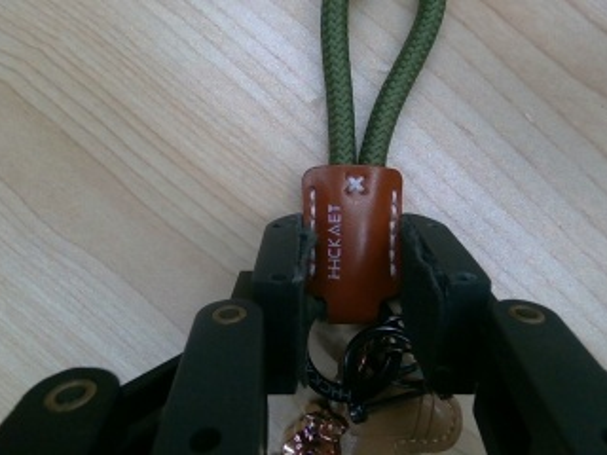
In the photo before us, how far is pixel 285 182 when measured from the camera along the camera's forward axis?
0.368ft

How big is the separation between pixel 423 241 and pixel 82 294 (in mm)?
91

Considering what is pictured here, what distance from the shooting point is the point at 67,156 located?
0.376ft

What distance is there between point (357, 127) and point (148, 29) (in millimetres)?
64

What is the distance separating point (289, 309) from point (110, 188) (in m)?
0.069

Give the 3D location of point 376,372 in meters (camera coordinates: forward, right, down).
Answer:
(0.085, 0.015, 0.030)

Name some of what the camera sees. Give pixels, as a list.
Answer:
- doubled green cord (391,97)

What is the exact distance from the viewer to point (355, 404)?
0.279 feet

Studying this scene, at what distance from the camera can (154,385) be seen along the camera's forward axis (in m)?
0.067

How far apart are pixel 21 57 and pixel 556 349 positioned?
0.144m

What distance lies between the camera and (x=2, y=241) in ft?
0.376

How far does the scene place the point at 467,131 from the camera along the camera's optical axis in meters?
0.110

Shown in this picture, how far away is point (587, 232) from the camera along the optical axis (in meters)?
0.107

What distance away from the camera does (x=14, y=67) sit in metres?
0.116

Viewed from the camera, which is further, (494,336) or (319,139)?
(319,139)

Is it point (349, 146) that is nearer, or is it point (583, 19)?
point (349, 146)

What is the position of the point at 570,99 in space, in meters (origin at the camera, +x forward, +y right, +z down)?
(0.109, 0.073, -0.035)

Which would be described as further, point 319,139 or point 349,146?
point 319,139
